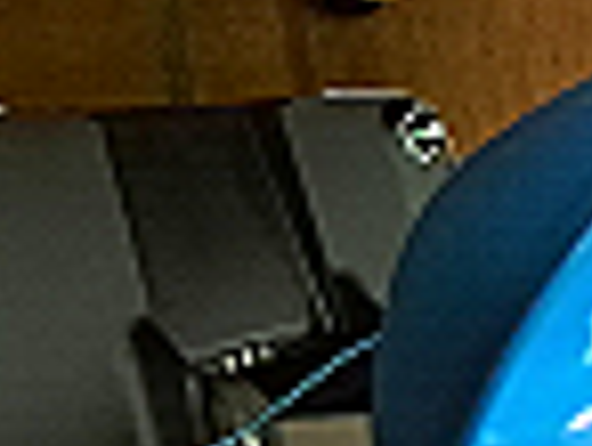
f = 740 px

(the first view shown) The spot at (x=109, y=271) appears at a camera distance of 56.8 centimetres.
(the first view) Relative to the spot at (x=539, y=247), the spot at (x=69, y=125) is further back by 47.8 centimetres.
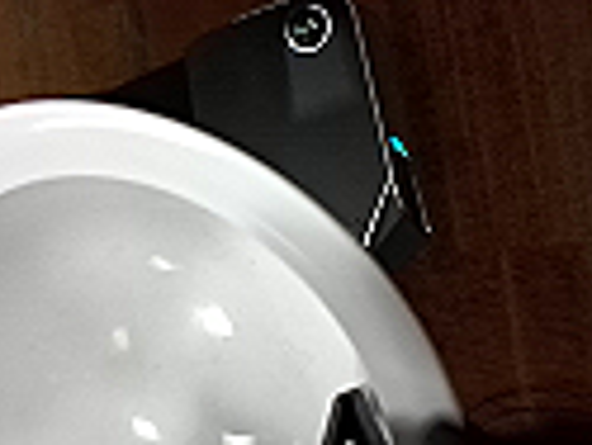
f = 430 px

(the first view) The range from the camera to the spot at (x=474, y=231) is 12.8 centimetres.
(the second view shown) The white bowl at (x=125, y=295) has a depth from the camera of 17.4 centimetres.
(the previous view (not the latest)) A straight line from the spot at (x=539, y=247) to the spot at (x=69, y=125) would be 53.2 centimetres long.
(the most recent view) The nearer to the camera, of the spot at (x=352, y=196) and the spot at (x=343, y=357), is the spot at (x=343, y=357).
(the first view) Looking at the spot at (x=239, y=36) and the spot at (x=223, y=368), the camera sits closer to the spot at (x=223, y=368).
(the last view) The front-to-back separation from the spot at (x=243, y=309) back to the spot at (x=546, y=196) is 47.9 centimetres.
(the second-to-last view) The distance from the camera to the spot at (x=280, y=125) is 72.2 centimetres.
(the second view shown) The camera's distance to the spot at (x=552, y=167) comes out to 64.1 centimetres.
